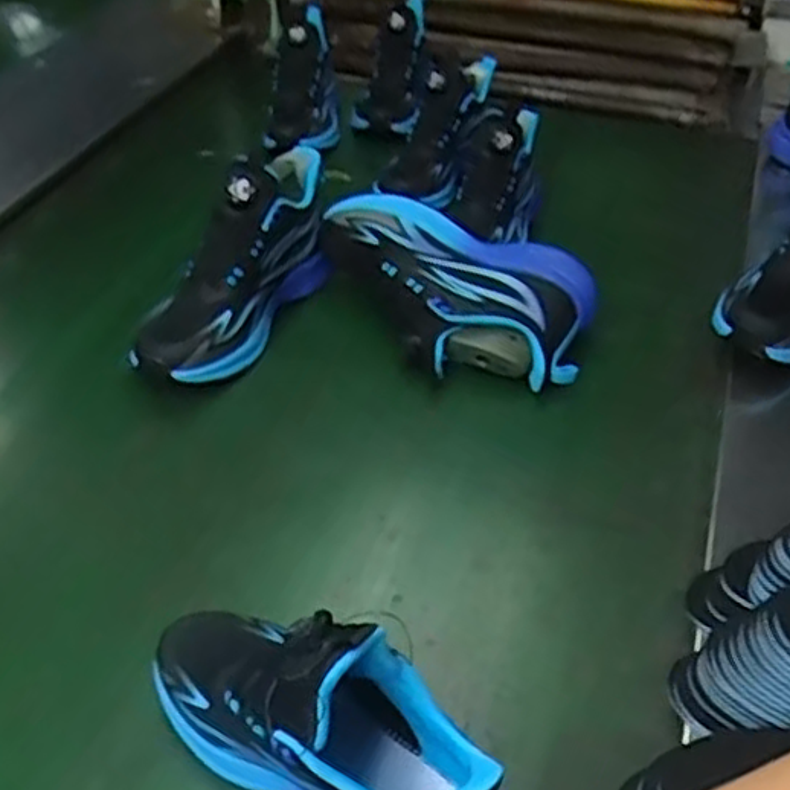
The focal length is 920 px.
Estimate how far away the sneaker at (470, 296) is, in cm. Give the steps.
Edges: (323, 216), (596, 308)
Real size across the view ≈ 26.7 cm
Size in the image = √((596 - 323)² + (308 - 216)²) = 288 px
Distance = focal length × real size / size in the image = 920 × 26.7 / 288 = 85.3 cm
